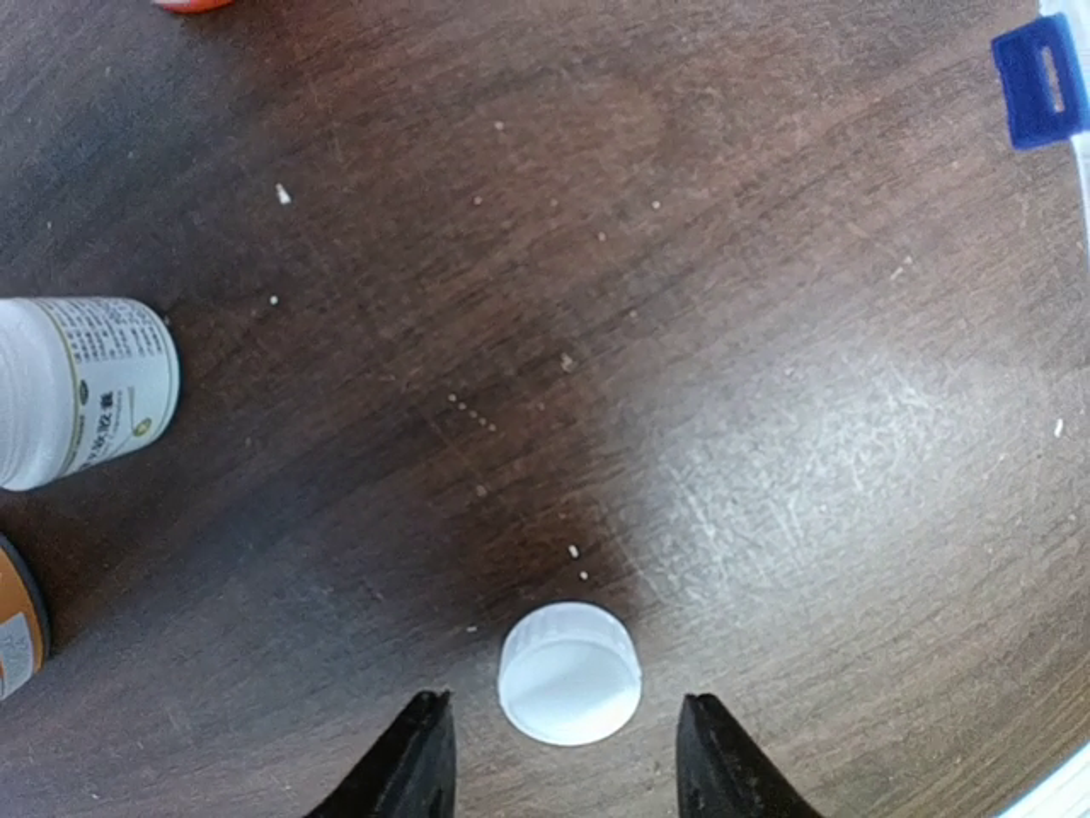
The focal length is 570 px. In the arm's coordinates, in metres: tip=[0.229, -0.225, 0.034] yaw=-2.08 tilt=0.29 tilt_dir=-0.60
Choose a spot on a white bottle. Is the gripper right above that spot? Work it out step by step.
White bottle: at (89, 365)
Going straight down, the gripper lands at: (564, 681)
Error right in the picture ≈ -0.082 m
Error up in the picture ≈ 0.065 m
Picture right, in the arm's axes = (cos(yaw), sin(yaw)) = (cos(-2.08), sin(-2.08)) = (-0.487, -0.873)
Picture up, in the arm's axes = (-sin(yaw), cos(yaw)) = (0.873, -0.487)
Move = error right × picture right + error up × picture up = -0.082 × (-0.487, -0.873) + 0.065 × (0.873, -0.487) = (0.097, 0.040) m
Goal = tip + move = (0.229, -0.225) + (0.097, 0.040) = (0.326, -0.185) m
Length of the move = √(0.097² + 0.040²) = 0.105 m
Lined up (within 0.02 m)? 0.105 ≥ 0.02, so no
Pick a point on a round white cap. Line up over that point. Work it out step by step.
Round white cap: at (569, 665)
Going straight down, the gripper lands at: (564, 681)
Error right in the picture ≈ 0.002 m
Error up in the picture ≈ 0.003 m
Picture right, in the arm's axes = (cos(yaw), sin(yaw)) = (cos(-2.08), sin(-2.08)) = (-0.487, -0.873)
Picture up, in the arm's axes = (-sin(yaw), cos(yaw)) = (0.873, -0.487)
Move = error right × picture right + error up × picture up = 0.002 × (-0.487, -0.873) + 0.003 × (0.873, -0.487) = (0.002, -0.003) m
Goal = tip + move = (0.229, -0.225) + (0.002, -0.003) = (0.231, -0.228) m
Length of the move = √(0.002² + (-0.003)²) = 0.004 m
Lined up before moving (within 0.02 m)? 0.004 < 0.02, so yes
